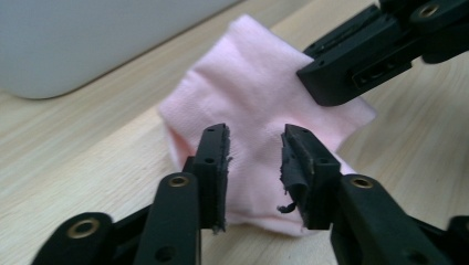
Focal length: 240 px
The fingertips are 1.1 inches off the work surface.
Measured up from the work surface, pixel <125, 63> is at 0.0 inches.
